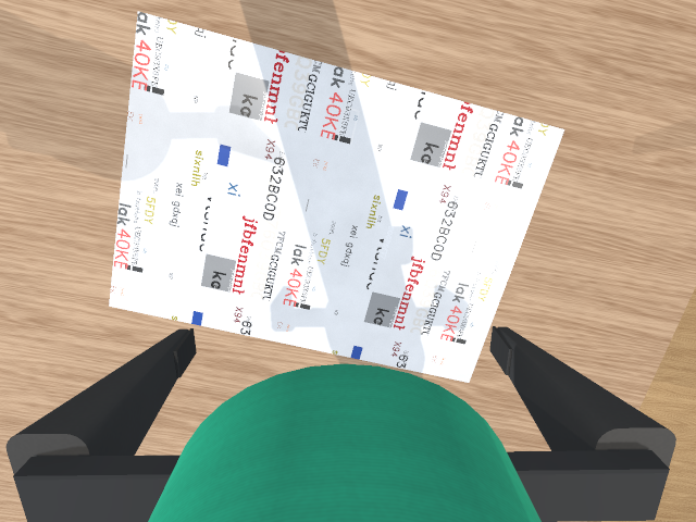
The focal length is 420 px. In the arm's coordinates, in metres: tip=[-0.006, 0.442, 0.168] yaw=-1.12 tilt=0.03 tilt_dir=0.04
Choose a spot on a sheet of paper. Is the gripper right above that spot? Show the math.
Sheet of paper: pixel (318, 202)
Spot straight below the gripper: (340, 229)
Error right in the picture ≈ -0.017 m
Error up in the picture ≈ 0.020 m
Picture right, in the arm's axes = (cos(yaw), sin(yaw)) = (cos(-1.12), sin(-1.12)) = (0.436, -0.900)
Picture up, in the arm's axes = (-sin(yaw), cos(yaw)) = (0.900, 0.436)
Move = error right × picture right + error up × picture up = -0.017 × (0.436, -0.900) + 0.020 × (0.900, 0.436) = (0.011, 0.024) m
New position = tip + move = (-0.006, 0.442) + (0.011, 0.024) = (0.005, 0.466) m
Distance to move = √(0.011² + 0.024²) = 0.026 m
Lined up (within 0.02 m)? 0.026 ≥ 0.02, so no
